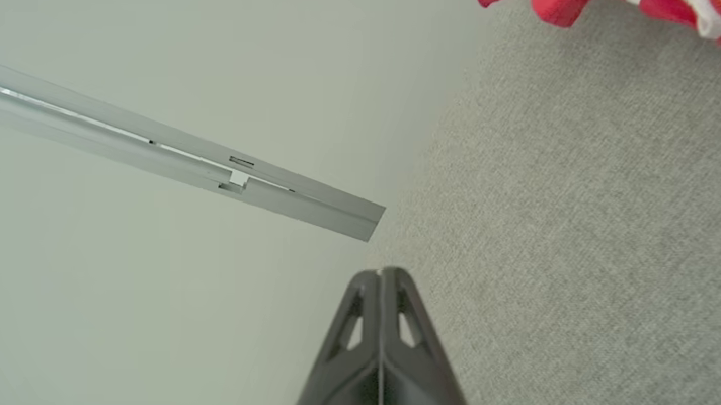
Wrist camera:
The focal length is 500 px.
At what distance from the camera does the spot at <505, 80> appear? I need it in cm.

31.3 centimeters

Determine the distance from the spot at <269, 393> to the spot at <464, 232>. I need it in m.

0.807 meters

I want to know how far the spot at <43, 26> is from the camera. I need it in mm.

632 millimeters

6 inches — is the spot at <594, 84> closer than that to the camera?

No

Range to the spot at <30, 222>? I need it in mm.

749 millimeters

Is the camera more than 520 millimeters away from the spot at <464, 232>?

No

